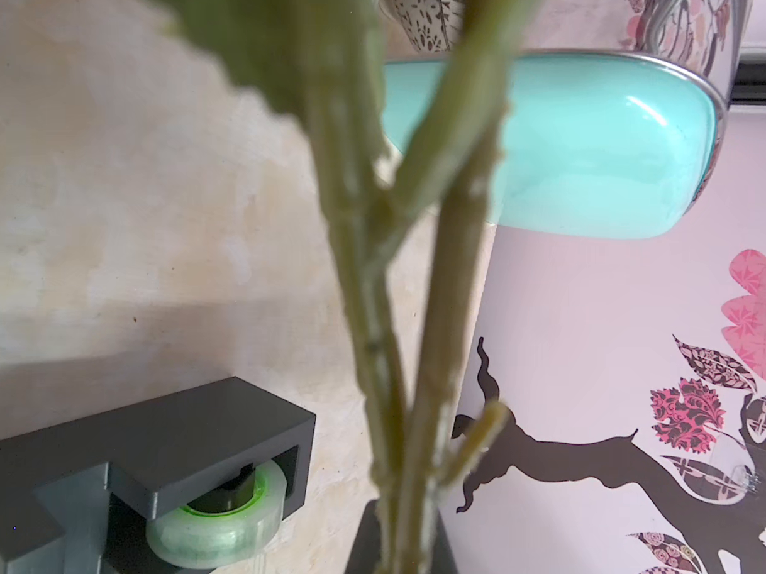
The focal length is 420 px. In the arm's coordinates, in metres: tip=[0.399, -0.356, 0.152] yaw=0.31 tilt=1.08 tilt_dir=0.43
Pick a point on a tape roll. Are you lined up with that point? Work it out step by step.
Tape roll: at (193, 538)
Where the gripper would land, going straight down: (71, 370)
Offset right in the image ≈ -0.004 m
Offset up in the image ≈ -0.040 m
Image right, in the arm's axes = (cos(yaw), sin(yaw)) = (cos(0.31), sin(0.31)) = (0.952, 0.305)
Image up, in the arm's axes = (-sin(yaw), cos(yaw)) = (-0.305, 0.952)
Move = offset right × image right + offset up × image up = -0.004 × (0.952, 0.305) + (-0.040) × (-0.305, 0.952) = (0.008, -0.039) m
Goal = tip + move = (0.399, -0.356) + (0.008, -0.039) = (0.407, -0.395) m
Length of the move = √(0.008² + (-0.039)²) = 0.040 m
Lined up (within 0.02 m)? 0.040 ≥ 0.02, so no
